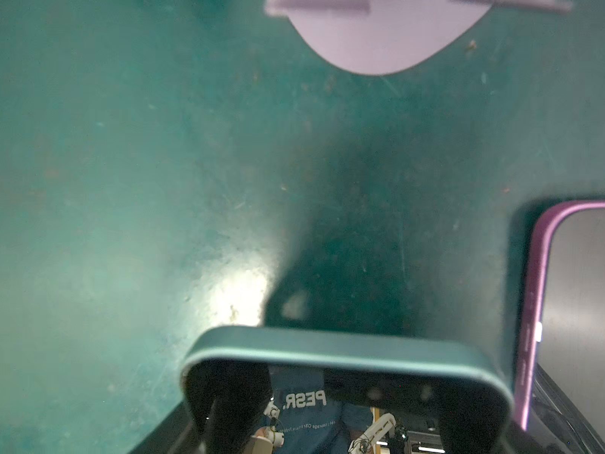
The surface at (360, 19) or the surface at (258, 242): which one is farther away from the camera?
the surface at (258, 242)

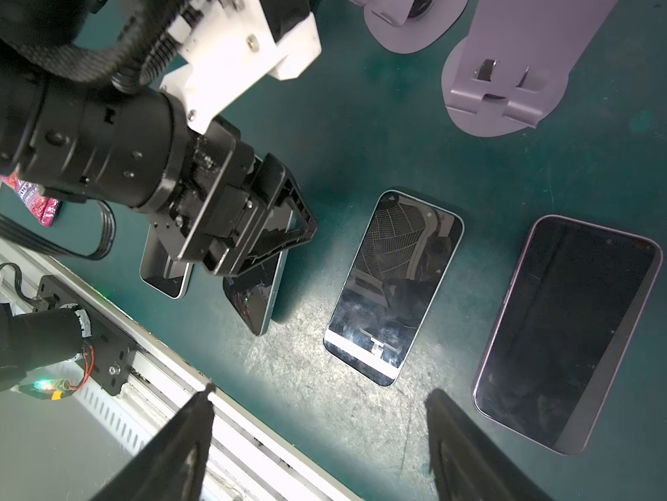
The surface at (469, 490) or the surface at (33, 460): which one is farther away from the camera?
the surface at (33, 460)

